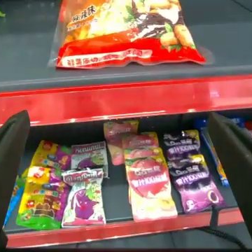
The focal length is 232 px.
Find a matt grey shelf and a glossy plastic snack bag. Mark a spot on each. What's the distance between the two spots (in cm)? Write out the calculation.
Matt grey shelf: pixel (18, 63), depth: about 28.5 cm
Glossy plastic snack bag: pixel (128, 31), depth: about 26.4 cm
Difference across the image: about 13.6 cm
Depth difference = 28.5 - 26.4 = 2.1 cm
Distance = sqrt(difference across the image^2 + depth difference^2) = sqrt(13.6^2 + 2.1^2) = 13.8 cm
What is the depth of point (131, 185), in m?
0.605
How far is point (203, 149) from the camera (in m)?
0.687
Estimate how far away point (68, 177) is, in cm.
61.1
